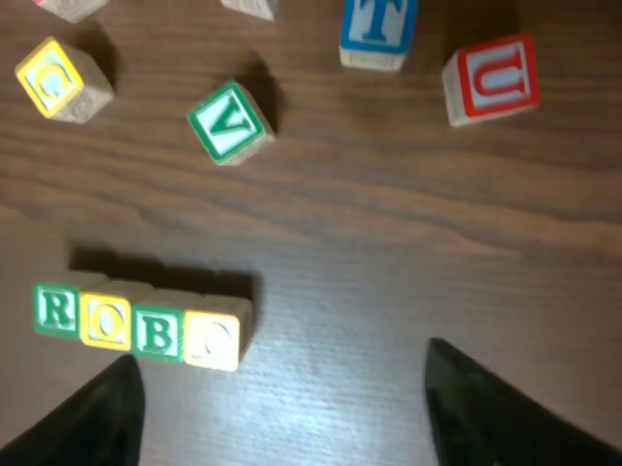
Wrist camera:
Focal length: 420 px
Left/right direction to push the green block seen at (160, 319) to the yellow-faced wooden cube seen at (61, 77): left.
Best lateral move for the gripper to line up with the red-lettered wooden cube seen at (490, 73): right.
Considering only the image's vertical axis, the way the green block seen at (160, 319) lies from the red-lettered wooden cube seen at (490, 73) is down.
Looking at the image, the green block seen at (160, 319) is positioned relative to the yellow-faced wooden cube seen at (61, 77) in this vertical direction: down.
